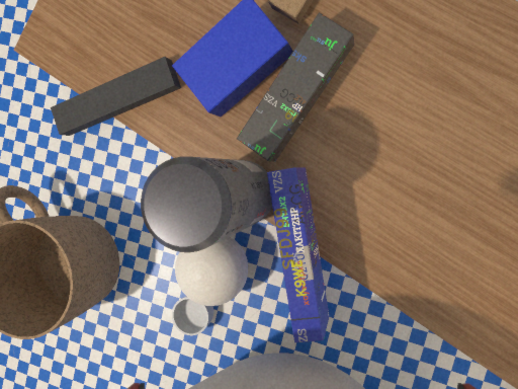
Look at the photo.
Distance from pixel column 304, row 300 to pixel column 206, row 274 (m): 0.07
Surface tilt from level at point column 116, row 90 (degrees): 0
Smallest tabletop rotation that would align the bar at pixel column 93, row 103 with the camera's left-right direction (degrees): 20
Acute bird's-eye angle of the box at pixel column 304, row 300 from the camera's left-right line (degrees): 81
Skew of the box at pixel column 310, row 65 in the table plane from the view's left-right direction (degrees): 55
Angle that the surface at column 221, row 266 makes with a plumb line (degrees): 54
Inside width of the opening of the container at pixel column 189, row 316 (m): 0.03
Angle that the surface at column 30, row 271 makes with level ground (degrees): 84
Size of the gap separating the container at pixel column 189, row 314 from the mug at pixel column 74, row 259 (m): 0.06
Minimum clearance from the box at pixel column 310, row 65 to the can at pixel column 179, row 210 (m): 0.01
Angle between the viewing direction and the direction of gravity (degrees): 13
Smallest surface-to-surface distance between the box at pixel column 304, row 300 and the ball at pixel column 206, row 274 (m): 0.03
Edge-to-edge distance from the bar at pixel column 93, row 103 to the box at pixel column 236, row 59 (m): 0.01
